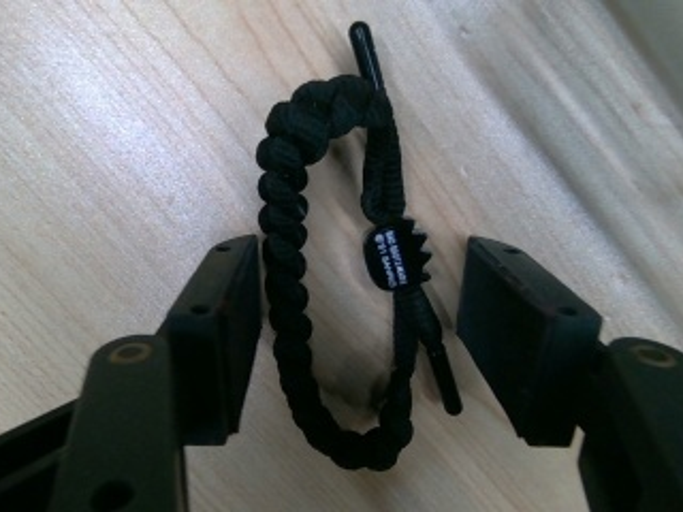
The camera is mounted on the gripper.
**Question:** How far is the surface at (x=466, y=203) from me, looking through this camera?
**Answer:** Depth: 10.4 cm.

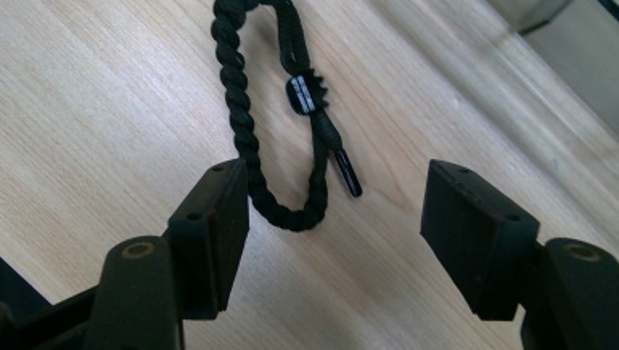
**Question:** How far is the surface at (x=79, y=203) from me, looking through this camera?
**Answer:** Depth: 13.9 cm.

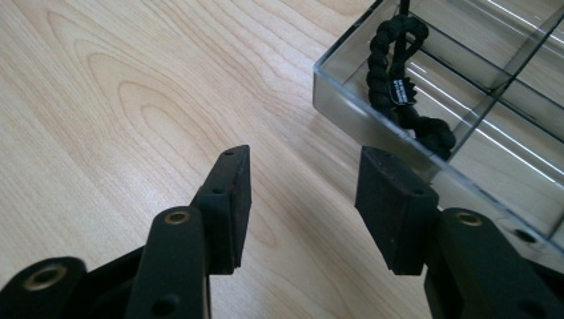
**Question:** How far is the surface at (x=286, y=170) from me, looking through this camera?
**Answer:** Depth: 14.5 cm.

